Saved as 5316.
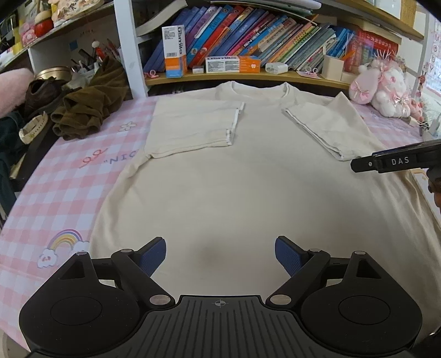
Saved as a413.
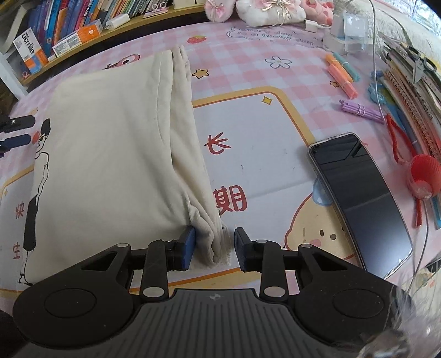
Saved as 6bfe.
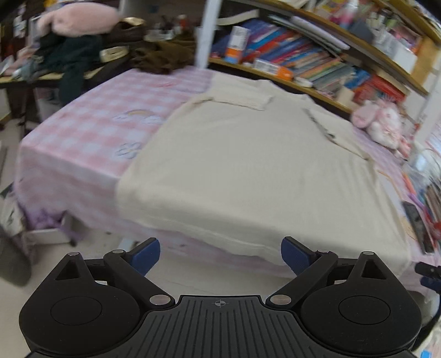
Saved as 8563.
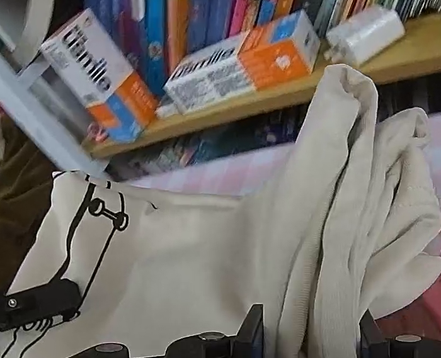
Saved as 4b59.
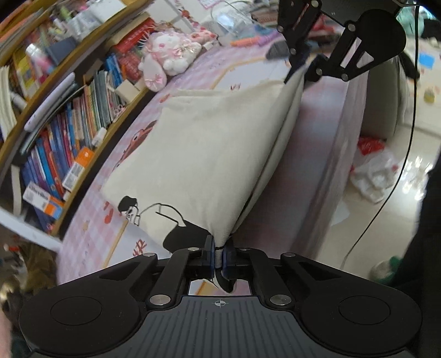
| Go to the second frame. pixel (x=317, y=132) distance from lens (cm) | 21.0 |
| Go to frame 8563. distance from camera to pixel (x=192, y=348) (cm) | 8.9 |
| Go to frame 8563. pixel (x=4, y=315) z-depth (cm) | 21.3 |
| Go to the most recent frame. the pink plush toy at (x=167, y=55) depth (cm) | 53.2 |
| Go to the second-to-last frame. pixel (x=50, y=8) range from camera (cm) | 47.1 |
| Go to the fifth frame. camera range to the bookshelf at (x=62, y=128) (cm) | 50.5 |
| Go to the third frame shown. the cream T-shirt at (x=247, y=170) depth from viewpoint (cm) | 30.4 |
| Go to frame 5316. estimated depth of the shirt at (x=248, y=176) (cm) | 27.0 |
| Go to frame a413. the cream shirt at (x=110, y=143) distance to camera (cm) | 18.0 |
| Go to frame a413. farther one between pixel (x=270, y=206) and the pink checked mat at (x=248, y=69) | pink checked mat at (x=248, y=69) |
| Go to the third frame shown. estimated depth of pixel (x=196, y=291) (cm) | 83.4 |
